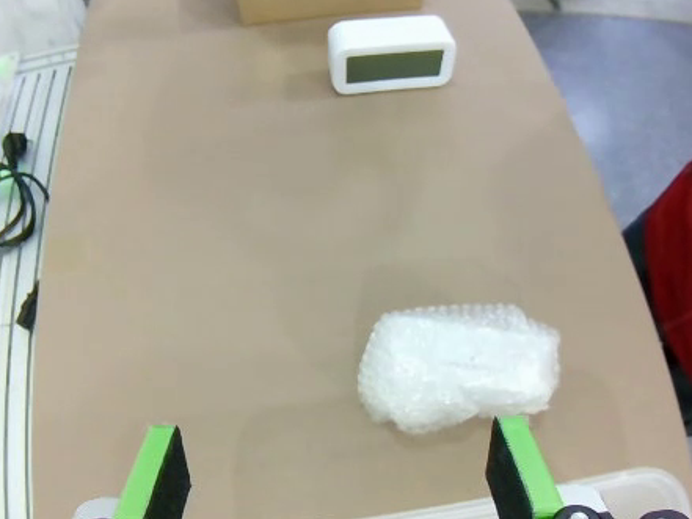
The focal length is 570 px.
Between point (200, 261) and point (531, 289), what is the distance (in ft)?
1.03

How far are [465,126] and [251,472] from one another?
1.384 feet

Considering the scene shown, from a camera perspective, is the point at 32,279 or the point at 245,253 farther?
the point at 32,279

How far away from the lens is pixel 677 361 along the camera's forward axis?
71.2 cm

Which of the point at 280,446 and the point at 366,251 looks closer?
the point at 280,446

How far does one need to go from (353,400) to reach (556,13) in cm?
220.5

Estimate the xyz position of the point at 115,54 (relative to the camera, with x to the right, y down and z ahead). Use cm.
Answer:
(-29.9, -27.0, 67.3)

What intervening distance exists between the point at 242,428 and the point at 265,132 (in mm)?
316

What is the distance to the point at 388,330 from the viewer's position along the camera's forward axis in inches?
16.49

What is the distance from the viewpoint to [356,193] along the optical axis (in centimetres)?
57.0

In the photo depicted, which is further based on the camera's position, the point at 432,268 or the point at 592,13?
the point at 592,13

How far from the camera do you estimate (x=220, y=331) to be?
0.50 meters

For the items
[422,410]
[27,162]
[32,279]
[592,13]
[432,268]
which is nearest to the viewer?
[422,410]

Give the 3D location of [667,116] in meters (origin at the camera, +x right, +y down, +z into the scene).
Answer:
(1.224, -0.546, 1.896)

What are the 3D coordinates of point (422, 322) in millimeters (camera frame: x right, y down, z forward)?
(57, 46, 422)

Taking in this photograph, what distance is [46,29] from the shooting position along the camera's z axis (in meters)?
1.78

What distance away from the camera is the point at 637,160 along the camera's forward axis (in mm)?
1786

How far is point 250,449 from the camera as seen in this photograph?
450 millimetres

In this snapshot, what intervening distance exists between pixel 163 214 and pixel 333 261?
0.18 meters

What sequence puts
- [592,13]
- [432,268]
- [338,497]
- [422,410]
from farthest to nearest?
[592,13], [432,268], [338,497], [422,410]

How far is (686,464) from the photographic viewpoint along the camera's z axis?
44.0cm

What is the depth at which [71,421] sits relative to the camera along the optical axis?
455 millimetres

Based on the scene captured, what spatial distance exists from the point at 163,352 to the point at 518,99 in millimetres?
479
